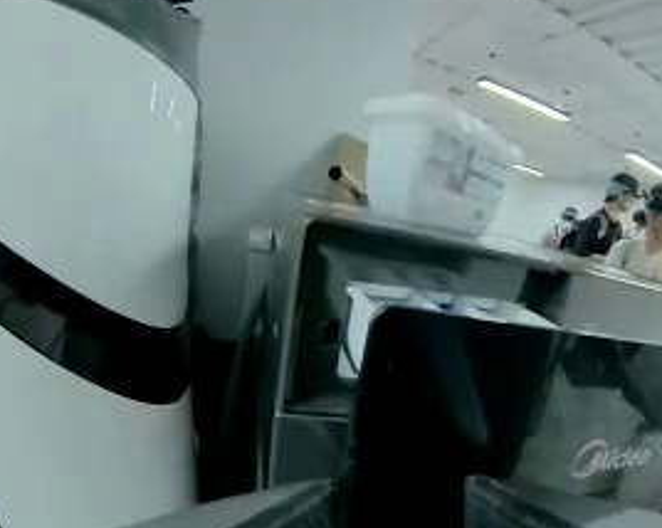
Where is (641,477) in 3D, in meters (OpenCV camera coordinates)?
(0.118, 0.082, 0.098)

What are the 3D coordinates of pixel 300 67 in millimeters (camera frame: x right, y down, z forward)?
(-148, -827, 1524)

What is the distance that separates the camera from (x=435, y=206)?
0.977 ft

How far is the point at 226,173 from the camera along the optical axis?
155.1cm

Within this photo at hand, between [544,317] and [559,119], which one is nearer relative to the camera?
[544,317]

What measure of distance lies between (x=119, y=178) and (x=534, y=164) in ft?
19.143

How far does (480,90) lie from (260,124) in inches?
130.84

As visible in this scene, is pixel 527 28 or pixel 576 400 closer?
pixel 576 400

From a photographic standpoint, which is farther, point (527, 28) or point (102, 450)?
point (527, 28)

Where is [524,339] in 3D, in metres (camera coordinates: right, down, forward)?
(0.055, 0.021, 0.095)

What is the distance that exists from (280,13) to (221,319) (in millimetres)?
1338

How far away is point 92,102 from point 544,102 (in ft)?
14.945

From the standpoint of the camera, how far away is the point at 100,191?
13.30 inches

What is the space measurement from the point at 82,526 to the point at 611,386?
526 millimetres

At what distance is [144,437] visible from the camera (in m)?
0.399

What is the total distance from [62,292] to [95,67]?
0.670ft

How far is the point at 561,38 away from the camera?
2.502 meters

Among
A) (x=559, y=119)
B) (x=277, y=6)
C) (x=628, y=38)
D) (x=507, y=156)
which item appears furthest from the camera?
(x=559, y=119)

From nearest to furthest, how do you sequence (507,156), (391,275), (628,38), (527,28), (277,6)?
(391,275), (507,156), (277,6), (628,38), (527,28)

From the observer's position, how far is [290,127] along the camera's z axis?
5.191 feet

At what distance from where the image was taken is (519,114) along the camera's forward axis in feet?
13.373

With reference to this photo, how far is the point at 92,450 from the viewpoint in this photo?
1.144 ft

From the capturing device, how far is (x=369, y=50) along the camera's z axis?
1594 mm
